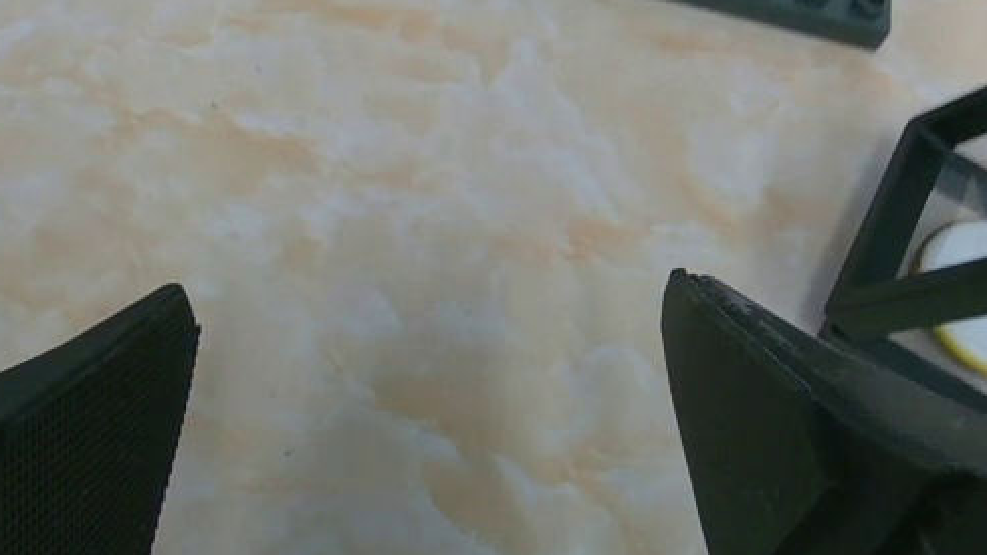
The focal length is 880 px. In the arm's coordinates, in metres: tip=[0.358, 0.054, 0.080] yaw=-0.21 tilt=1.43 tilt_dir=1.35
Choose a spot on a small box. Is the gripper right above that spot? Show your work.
Small box: pixel (981, 289)
Going straight down, the gripper lands at: (422, 415)
Offset right in the picture ≈ 0.108 m
Offset up in the picture ≈ 0.011 m
Picture right, in the arm's axes = (cos(yaw), sin(yaw)) = (cos(-0.21), sin(-0.21)) = (0.978, -0.208)
Picture up, in the arm's axes = (-sin(yaw), cos(yaw)) = (0.208, 0.978)
Move = offset right × picture right + offset up × picture up = 0.108 × (0.978, -0.208) + 0.011 × (0.208, 0.978) = (0.108, -0.012) m
Target = tip + move = (0.358, 0.054) + (0.108, -0.012) = (0.466, 0.042) m
Distance to move = √(0.108² + (-0.012)²) = 0.109 m
Lined up (within 0.02 m)? 0.109 ≥ 0.02, so no
